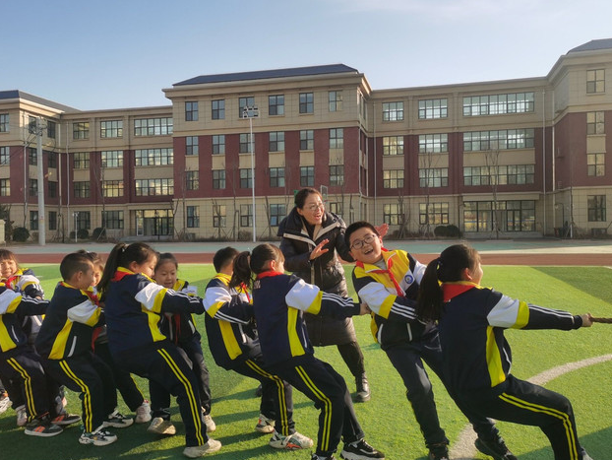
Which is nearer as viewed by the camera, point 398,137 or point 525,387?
point 525,387

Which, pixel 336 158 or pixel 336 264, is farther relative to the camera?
pixel 336 158

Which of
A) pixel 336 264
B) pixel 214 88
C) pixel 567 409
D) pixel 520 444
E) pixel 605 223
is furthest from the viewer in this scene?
pixel 214 88

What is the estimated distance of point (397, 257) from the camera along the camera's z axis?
11.4ft

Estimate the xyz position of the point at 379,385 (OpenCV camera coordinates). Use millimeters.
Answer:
(729, 1543, 4843)

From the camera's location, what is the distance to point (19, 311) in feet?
12.9

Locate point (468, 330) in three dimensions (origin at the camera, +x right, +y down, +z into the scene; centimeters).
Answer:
(97, 60, 289)

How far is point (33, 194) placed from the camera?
45.0m

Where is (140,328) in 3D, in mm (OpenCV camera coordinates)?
(-1190, 706, 3533)

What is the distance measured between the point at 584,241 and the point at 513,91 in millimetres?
14661

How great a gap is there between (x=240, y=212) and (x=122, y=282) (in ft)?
122

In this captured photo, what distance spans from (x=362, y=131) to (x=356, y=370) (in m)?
36.0

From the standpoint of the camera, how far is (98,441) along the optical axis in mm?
3656

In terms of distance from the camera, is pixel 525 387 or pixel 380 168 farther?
pixel 380 168

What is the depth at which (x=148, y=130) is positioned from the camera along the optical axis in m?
45.3

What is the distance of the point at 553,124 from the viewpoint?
122ft

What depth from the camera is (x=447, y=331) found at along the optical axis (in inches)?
117

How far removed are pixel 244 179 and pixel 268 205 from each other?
10.4ft

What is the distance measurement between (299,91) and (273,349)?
37344mm

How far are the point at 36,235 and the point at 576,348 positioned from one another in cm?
4677

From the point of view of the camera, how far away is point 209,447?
11.4 feet

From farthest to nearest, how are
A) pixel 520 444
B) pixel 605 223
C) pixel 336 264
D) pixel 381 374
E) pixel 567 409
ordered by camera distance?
pixel 605 223
pixel 381 374
pixel 336 264
pixel 520 444
pixel 567 409

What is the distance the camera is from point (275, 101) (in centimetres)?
3944
